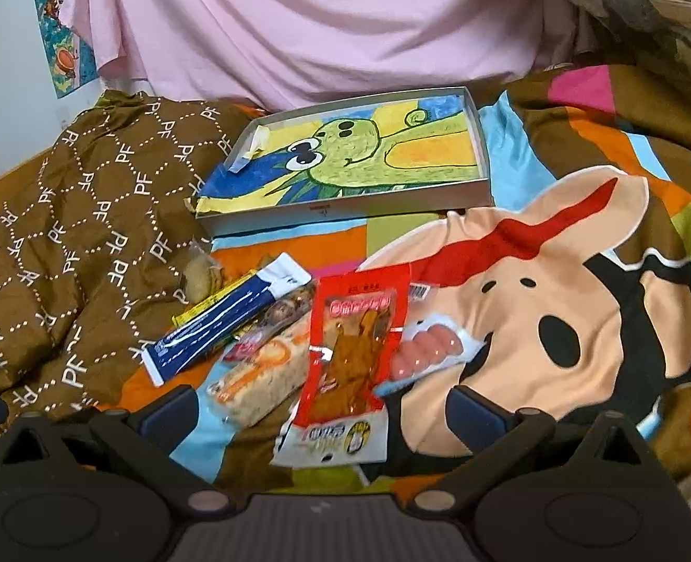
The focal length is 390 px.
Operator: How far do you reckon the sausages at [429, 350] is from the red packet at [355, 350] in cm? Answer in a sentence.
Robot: The sausages at [429, 350] and the red packet at [355, 350] sit about 5.7 cm from each other.
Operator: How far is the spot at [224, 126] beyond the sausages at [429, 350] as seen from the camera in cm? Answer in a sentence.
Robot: The spot at [224, 126] is farther from the camera than the sausages at [429, 350] by 26.8 cm.
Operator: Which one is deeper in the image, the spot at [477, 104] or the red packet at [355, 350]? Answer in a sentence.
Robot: Between the red packet at [355, 350] and the spot at [477, 104], the object deeper in the scene is the spot at [477, 104].
